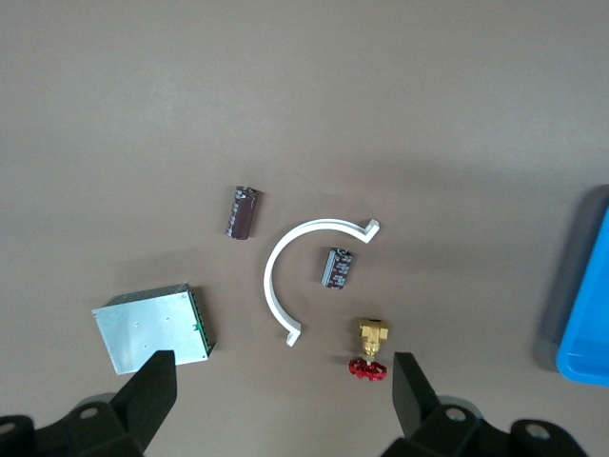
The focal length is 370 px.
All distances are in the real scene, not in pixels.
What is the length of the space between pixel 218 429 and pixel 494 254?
0.471 meters

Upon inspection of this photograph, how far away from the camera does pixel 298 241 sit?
480mm

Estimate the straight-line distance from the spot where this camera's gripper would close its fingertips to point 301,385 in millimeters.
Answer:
401

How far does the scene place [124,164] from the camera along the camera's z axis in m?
0.460

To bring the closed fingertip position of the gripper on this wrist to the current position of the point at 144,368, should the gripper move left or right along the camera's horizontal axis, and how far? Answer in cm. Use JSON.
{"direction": "left", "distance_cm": 4.8}

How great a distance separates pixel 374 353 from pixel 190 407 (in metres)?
0.287

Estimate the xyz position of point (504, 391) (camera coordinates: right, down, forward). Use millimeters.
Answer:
(285, 230, 528)

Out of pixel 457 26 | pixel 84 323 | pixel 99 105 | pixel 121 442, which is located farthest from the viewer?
pixel 84 323

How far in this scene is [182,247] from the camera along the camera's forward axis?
48.6 cm

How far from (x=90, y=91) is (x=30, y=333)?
0.350 meters

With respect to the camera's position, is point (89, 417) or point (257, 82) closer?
point (89, 417)

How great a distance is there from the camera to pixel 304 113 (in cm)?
44.1

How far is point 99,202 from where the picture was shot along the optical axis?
47.3 centimetres

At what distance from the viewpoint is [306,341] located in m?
0.515

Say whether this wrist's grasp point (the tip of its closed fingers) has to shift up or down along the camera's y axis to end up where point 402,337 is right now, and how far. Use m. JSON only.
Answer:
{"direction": "down", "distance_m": 0.083}

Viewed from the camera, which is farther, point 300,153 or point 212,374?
point 212,374

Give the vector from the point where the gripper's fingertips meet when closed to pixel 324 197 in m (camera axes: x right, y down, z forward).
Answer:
(0.032, -0.106, 0.301)

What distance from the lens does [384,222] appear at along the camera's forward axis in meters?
0.471

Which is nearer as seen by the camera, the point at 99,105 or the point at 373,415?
the point at 99,105

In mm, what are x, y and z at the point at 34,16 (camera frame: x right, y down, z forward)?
(-313, -248, 422)

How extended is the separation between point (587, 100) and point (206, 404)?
25.25 inches

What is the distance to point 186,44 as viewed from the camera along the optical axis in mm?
425

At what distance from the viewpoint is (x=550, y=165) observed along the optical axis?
44.9 centimetres

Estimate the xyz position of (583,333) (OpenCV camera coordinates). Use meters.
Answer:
(0.378, 0.138, 0.500)

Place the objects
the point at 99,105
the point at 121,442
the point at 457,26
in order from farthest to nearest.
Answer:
the point at 99,105, the point at 457,26, the point at 121,442

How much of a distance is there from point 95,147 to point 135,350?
266 mm

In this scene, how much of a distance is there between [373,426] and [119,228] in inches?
18.00
